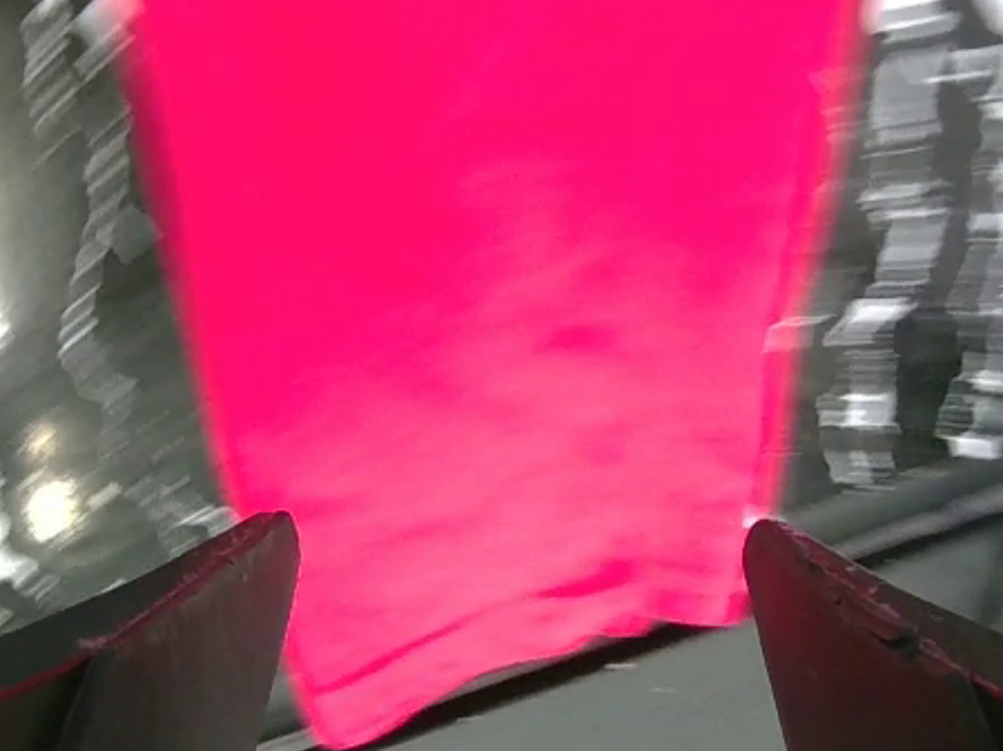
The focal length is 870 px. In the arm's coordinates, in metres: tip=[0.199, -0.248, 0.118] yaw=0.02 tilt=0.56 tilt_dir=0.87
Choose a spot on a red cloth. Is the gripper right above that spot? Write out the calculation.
Red cloth: pixel (487, 150)
Where the gripper would land: (376, 343)
Offset right in the picture ≈ 0.032 m
Offset up in the picture ≈ 0.049 m
Picture right, in the arm's axes = (cos(yaw), sin(yaw)) = (cos(0.02), sin(0.02)) = (1.000, 0.020)
Picture up, in the arm's axes = (-sin(yaw), cos(yaw)) = (-0.020, 1.000)
Move = offset right × picture right + offset up × picture up = 0.032 × (1.000, 0.020) + 0.049 × (-0.020, 1.000) = (0.031, 0.050) m
New position = tip + move = (0.199, -0.248) + (0.031, 0.050) = (0.230, -0.198) m
Distance to move = √(0.031² + 0.050²) = 0.059 m
Lined up (within 0.02 m)? 0.059 ≥ 0.02, so no
